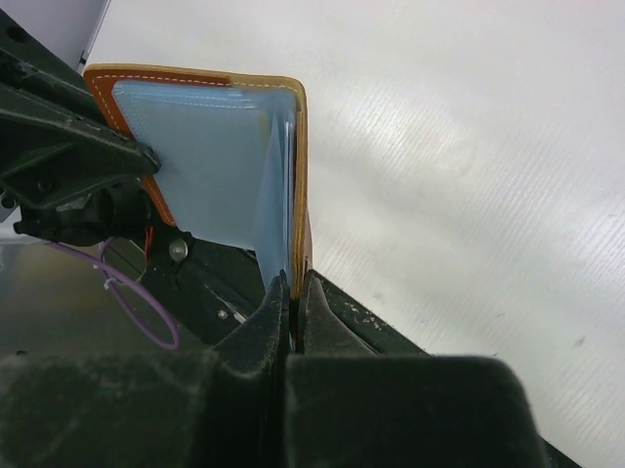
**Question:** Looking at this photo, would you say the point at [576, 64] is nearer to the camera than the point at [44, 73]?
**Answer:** No.

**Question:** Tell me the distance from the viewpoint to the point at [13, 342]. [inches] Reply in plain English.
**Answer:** I'd estimate 25.0 inches.

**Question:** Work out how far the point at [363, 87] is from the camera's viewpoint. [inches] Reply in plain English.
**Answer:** It's roughly 15.5 inches from the lens.

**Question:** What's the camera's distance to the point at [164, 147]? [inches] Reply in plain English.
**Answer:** Depth: 6.5 inches.

